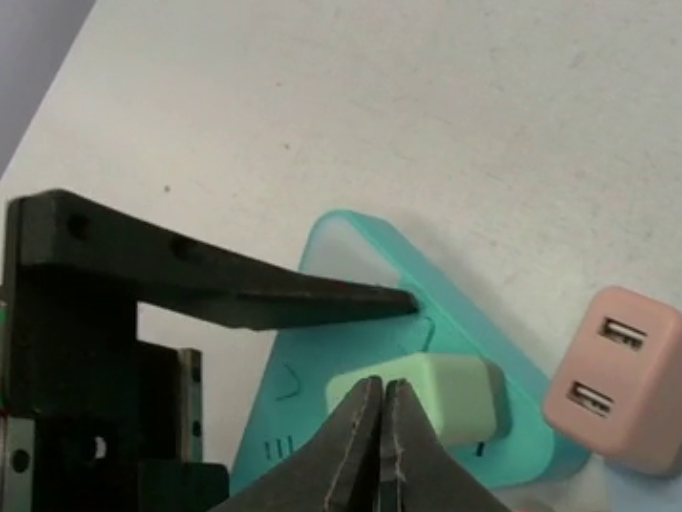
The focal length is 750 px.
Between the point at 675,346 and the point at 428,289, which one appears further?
the point at 428,289

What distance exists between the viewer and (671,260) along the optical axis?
0.825 feet

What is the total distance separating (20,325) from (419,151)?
202 millimetres

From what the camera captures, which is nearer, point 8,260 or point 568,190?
point 8,260

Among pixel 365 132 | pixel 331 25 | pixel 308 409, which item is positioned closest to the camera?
pixel 308 409

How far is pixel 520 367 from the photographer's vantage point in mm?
255

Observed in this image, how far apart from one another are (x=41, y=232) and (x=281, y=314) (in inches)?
3.29

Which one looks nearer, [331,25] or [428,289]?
[428,289]

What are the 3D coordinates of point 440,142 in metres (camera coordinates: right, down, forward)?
(0.046, -0.052, 0.345)

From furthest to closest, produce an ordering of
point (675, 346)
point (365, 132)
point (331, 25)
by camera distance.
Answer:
1. point (331, 25)
2. point (365, 132)
3. point (675, 346)

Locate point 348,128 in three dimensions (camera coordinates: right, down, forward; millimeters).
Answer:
(5, -65, 393)

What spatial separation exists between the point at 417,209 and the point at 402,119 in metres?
0.053

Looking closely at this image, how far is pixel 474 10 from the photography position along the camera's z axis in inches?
14.22

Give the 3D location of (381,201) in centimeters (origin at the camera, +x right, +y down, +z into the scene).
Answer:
(2.0, -2.5, 35.8)

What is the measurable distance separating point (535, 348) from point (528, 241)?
0.045 meters

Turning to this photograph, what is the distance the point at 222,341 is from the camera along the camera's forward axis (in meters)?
0.402

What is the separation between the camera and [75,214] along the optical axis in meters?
0.217

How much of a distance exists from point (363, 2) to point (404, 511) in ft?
1.234

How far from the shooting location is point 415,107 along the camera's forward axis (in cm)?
36.5

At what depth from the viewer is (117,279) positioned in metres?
0.224

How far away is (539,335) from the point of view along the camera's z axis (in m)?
0.276

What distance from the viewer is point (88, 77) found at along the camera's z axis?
0.630 metres

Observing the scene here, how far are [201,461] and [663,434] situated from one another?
0.536 feet
